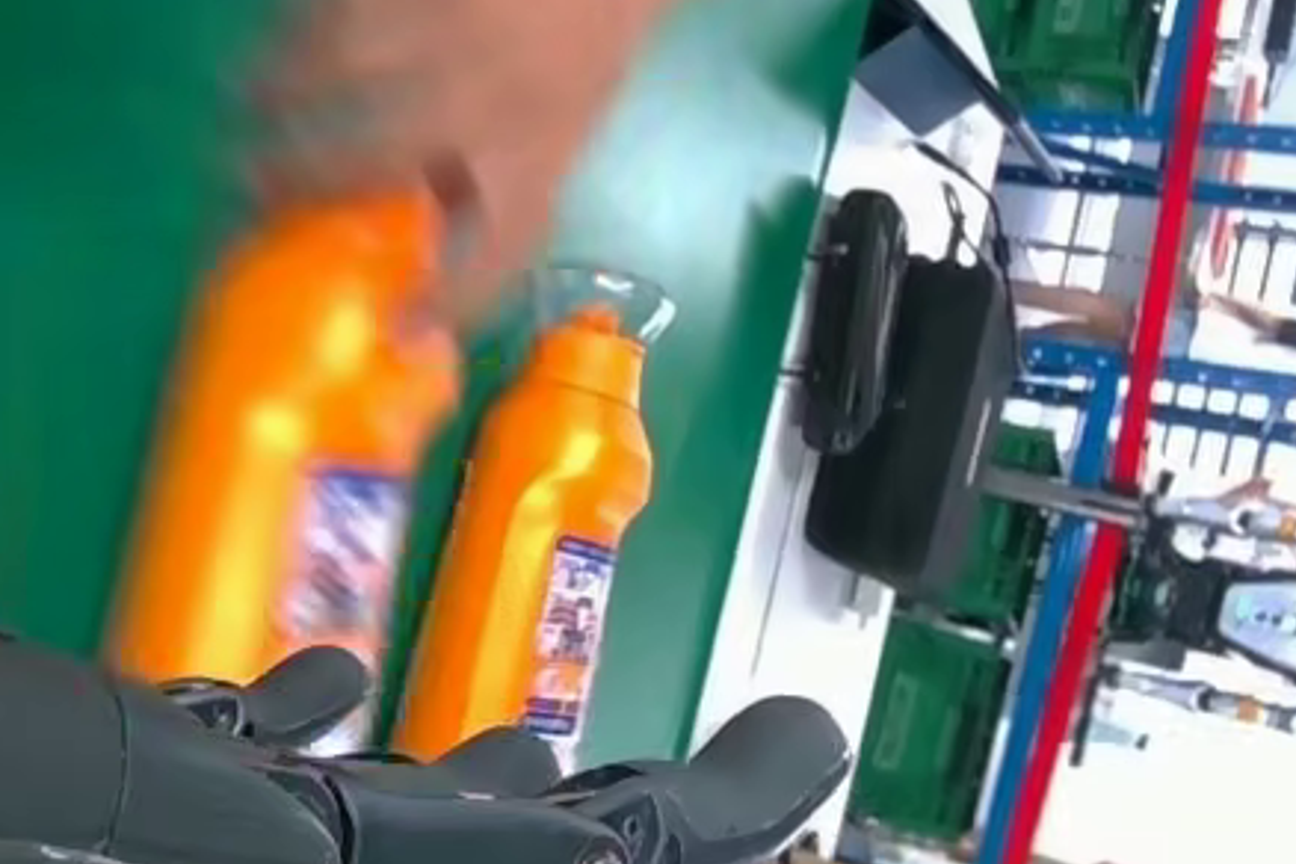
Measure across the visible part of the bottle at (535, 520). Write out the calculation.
True size: about 6.8 cm
Endpoints: (458, 499), (615, 542)
Size in pixels = sqrt((615 - 458)^2 + (542 - 499)^2) = 163 px
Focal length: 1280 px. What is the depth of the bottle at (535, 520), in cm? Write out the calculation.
Distance = focal length * true size / size in pixels = 1280 * 6.8 / 163 = 53.4 cm
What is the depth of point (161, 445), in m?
0.40
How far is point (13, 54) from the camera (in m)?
0.33
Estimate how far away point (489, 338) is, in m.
0.55
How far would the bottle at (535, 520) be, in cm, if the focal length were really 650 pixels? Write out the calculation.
Distance = focal length * true size / size in pixels = 650 * 6.8 / 163 = 27.1 cm
